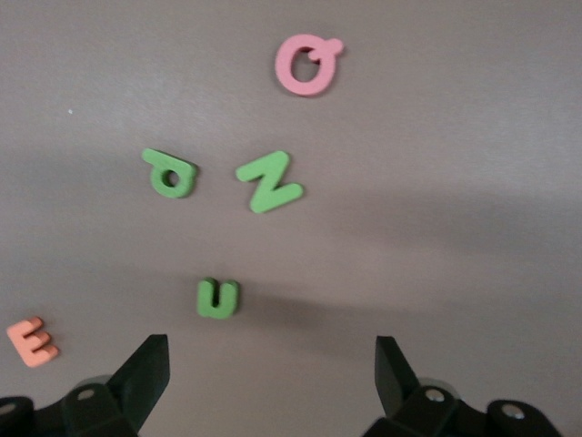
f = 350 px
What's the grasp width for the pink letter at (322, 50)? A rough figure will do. 3 cm.
